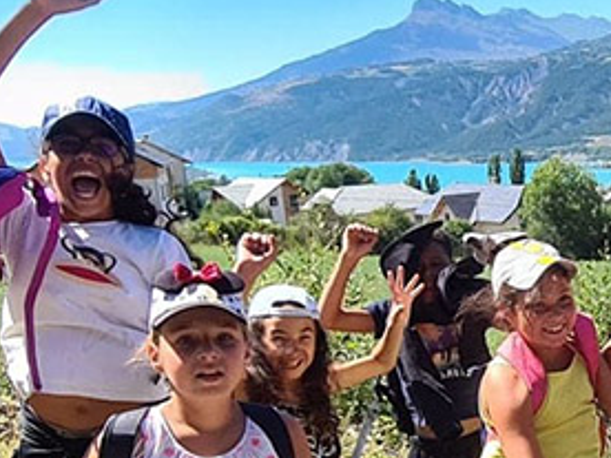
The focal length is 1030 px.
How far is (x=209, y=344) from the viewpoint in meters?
2.38

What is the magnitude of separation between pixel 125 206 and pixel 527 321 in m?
1.13

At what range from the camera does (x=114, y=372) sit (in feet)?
9.91

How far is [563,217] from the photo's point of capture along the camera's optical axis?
7013cm

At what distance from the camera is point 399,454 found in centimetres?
634

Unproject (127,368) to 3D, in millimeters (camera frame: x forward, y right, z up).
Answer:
(3026, -422, -377)

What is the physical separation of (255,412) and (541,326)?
0.89 metres

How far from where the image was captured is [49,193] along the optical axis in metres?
3.11

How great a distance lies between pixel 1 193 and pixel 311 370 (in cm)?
90

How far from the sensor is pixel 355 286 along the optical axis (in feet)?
44.0

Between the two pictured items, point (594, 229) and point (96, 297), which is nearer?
point (96, 297)

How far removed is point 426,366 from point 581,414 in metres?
0.87

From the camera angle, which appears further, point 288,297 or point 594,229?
point 594,229

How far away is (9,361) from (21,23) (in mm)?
1002

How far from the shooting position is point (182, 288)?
2.53 meters

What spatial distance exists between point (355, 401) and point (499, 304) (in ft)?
14.5

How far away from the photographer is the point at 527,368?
9.64 feet

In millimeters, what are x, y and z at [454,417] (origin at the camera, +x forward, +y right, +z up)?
(3838, 548, -692)

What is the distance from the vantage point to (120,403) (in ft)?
9.94

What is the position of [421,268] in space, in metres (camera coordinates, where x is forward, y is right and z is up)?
(3.87, 0.43, -0.14)
